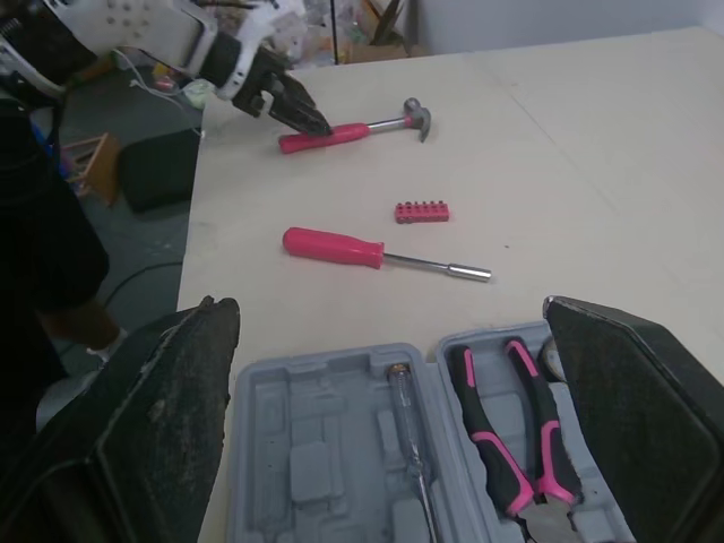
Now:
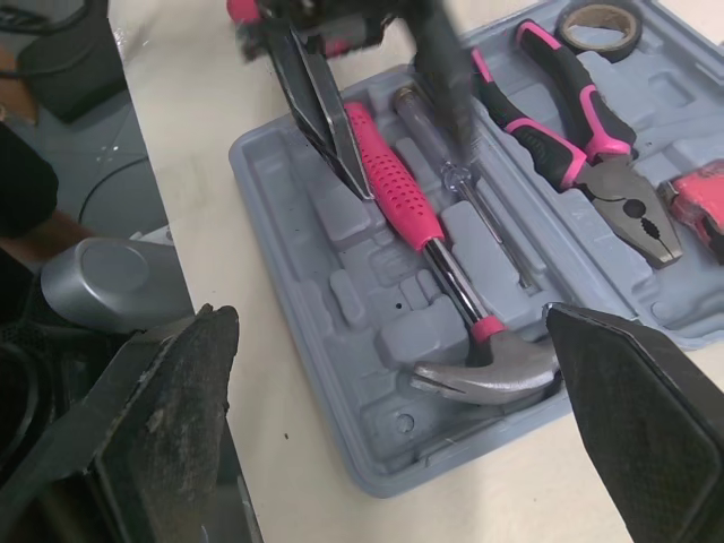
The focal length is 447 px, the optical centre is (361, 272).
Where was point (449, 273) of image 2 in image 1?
out of view
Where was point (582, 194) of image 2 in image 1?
[520, 530]
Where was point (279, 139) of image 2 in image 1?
[284, 375]
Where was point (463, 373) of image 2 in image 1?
out of view
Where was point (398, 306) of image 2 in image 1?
out of view
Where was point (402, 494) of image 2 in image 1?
out of view
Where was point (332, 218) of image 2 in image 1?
[299, 472]
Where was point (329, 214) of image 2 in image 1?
[299, 467]
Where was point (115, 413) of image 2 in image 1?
on the gripper
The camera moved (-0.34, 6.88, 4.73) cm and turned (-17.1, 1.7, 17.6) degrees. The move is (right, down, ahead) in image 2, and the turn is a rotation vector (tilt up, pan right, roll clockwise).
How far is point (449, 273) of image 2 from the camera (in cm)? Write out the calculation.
Match in image 1: out of view, so can't triangulate
Depth by eye ≈ 20.4 cm
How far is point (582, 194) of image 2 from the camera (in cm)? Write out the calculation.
Match in image 1: (520, 530)
Lens distortion: small
Corrected for the turn = (520, 530) rotated by (17.1, -1.7, -17.6) degrees = (534, 325)
Parallax in y = 325 - 194 = 131 px
Pixels from centre = 325 - 272 = 53 px
Depth = (focal length * move down - pixels from centre * move ahead) / parallax = (447 * 6.88 - 53 * 4.73) / 131 = (3075.36 - 250.69) / 131 = 2824.67 / 131 = 21.6 cm
